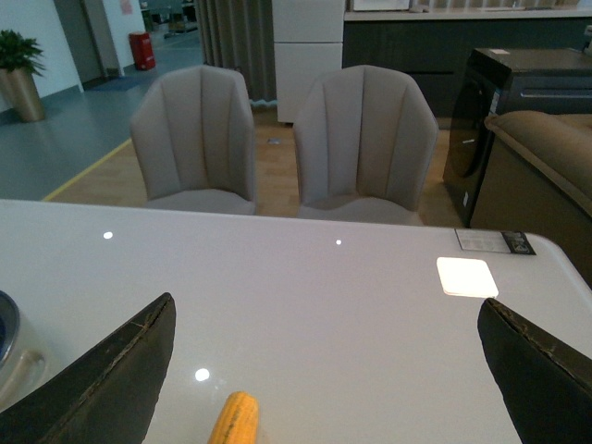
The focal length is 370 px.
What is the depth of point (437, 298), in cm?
60.9
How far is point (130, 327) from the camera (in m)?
0.083
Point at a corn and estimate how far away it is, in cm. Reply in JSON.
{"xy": [235, 427], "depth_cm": 36.3}
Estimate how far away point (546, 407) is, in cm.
7.7
